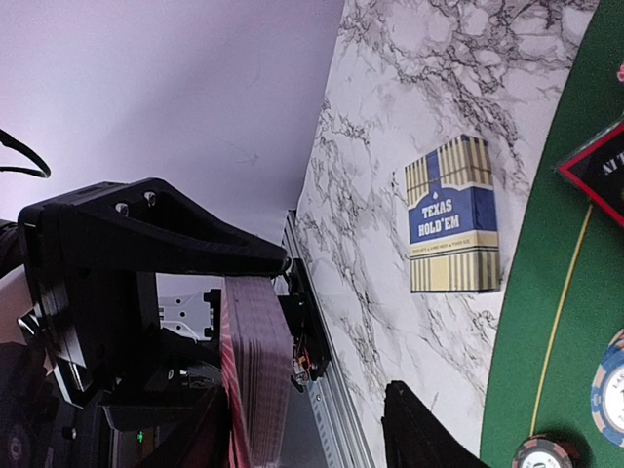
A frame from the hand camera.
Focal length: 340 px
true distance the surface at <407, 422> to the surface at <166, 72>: 0.523 m
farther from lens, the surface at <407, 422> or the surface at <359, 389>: the surface at <359, 389>
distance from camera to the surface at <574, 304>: 0.115 m
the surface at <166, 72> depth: 0.441 m
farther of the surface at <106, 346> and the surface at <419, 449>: the surface at <106, 346>
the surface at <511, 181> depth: 0.160 m
